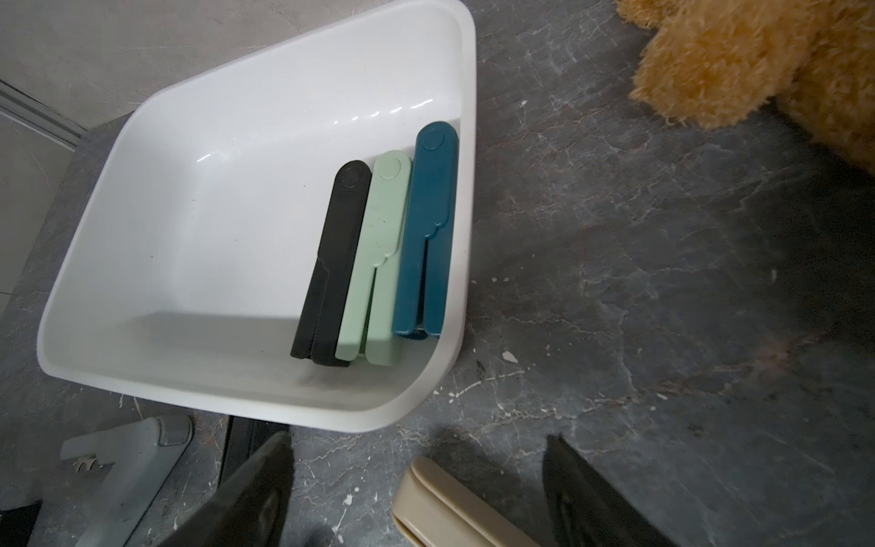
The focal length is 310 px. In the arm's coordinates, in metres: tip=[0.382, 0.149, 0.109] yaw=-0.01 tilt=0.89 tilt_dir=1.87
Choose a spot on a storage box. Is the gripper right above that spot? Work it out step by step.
Storage box: at (189, 213)
Going straight down, the gripper lands at: (480, 427)
Offset right in the image ≈ -0.296 m
Offset up in the image ≈ 0.184 m
Image right, in the arm's axes = (cos(yaw), sin(yaw)) = (cos(-0.01), sin(-0.01)) = (1.000, -0.010)
Image up, in the arm's axes = (-sin(yaw), cos(yaw)) = (0.010, 1.000)
Move = offset right × image right + offset up × image up = -0.296 × (1.000, -0.010) + 0.184 × (0.010, 1.000) = (-0.294, 0.187) m
New position = tip + move = (0.382, 0.149) + (-0.294, 0.187) = (0.088, 0.336) m
Length of the move = √((-0.294)² + 0.187²) = 0.348 m
Lined up (within 0.02 m)? 0.348 ≥ 0.02, so no
